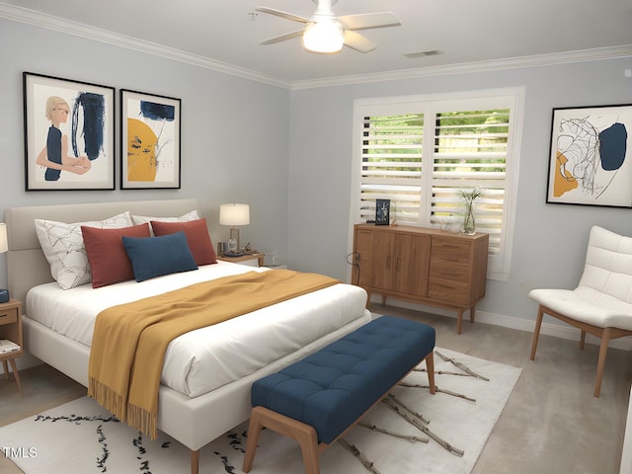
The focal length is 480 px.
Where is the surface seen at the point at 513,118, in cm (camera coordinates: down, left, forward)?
(-111, -185, 452)

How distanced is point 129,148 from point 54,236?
43.2 inches

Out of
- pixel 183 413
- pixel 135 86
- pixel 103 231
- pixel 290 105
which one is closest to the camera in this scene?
pixel 183 413

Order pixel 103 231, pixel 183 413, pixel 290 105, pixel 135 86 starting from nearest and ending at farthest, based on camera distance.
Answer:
pixel 183 413 → pixel 103 231 → pixel 135 86 → pixel 290 105

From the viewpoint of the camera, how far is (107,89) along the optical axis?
12.9 feet

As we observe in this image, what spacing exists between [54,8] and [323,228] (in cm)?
347

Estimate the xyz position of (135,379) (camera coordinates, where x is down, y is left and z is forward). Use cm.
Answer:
(73, 92, 246)

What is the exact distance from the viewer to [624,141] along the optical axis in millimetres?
4020

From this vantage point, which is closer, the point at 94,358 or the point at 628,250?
the point at 94,358

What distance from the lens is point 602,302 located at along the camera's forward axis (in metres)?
3.77

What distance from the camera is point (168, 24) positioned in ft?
12.0

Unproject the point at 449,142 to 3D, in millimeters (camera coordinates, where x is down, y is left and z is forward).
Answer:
(-954, -1353, 4891)

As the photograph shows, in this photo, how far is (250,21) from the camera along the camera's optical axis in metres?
3.51

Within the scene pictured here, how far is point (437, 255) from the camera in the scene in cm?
456

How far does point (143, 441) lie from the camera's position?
103 inches

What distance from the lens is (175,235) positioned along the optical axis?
152 inches

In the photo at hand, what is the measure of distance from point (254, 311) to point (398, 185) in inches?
111

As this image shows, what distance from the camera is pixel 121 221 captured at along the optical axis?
383 centimetres

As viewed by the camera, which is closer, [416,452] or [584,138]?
[416,452]

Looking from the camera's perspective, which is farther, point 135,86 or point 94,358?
point 135,86

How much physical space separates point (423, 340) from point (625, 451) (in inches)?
46.8

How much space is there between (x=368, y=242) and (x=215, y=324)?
2.61 meters

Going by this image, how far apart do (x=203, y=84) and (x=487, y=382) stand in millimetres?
3705
